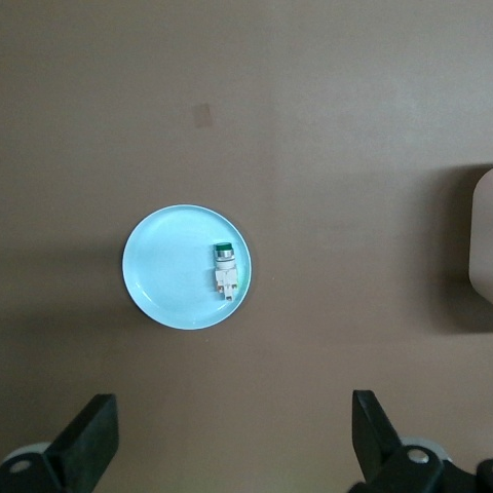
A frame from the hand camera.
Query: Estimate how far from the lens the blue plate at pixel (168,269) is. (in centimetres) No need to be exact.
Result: 58
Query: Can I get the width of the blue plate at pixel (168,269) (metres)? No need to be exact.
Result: 0.19
